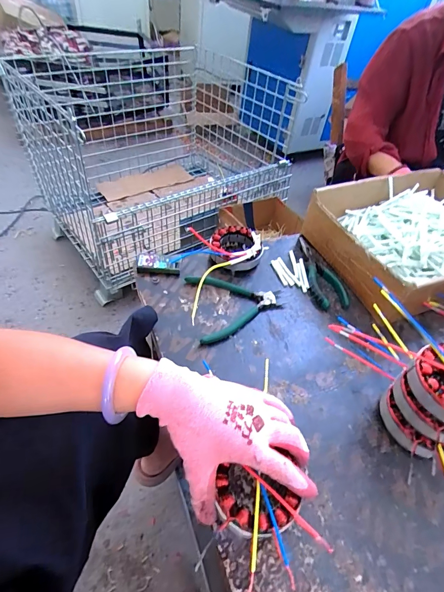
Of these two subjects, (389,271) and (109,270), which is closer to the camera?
(389,271)

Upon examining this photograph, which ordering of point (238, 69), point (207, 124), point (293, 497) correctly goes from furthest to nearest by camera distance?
point (207, 124) → point (238, 69) → point (293, 497)

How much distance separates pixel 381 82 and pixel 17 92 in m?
1.13

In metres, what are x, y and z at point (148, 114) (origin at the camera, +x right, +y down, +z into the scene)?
(-0.382, -0.948, 1.745)

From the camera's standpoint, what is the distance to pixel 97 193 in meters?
1.43

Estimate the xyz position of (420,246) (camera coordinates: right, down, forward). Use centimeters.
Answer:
(32.8, -8.2, 55.0)

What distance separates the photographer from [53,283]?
125.5 cm

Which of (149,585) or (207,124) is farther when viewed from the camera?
(207,124)

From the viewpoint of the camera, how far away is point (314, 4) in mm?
1378

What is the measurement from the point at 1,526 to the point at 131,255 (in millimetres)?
846

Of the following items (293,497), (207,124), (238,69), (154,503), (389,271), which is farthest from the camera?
(207,124)

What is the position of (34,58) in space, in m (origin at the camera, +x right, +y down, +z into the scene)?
(-1.175, -1.485, 2.087)

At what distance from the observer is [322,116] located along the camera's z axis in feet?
6.07

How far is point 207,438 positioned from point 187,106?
1646 millimetres

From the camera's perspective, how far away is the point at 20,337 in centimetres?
32.9

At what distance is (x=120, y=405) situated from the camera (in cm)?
29.8

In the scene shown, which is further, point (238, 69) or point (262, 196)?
point (238, 69)

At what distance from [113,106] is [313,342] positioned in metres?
1.73

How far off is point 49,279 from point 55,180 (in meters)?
0.36

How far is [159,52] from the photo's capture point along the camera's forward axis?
1702 mm

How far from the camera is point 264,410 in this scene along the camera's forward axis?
31.7 centimetres

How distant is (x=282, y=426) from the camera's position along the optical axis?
31.1 centimetres

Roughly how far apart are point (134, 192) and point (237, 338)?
1.19m
